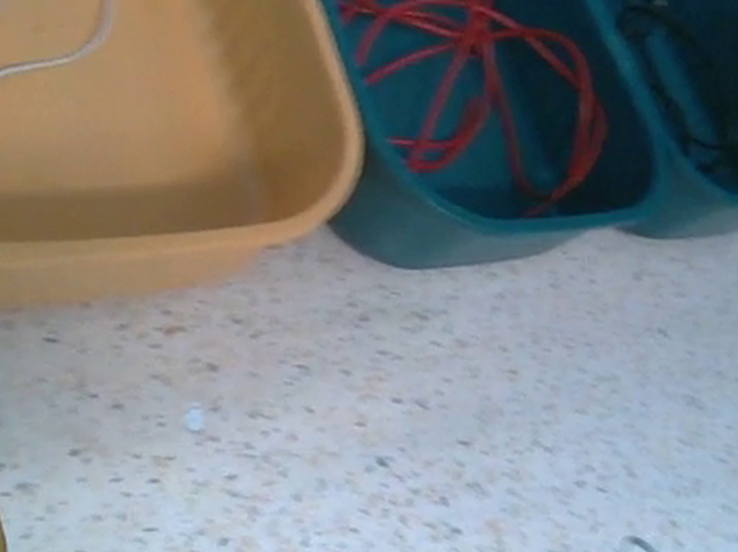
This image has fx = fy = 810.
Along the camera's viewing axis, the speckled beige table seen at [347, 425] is 0.303 meters out.
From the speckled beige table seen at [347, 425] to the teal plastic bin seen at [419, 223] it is 0.080 meters.
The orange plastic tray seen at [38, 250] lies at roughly 0.205 meters from the camera.
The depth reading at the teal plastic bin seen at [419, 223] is 0.294 meters.
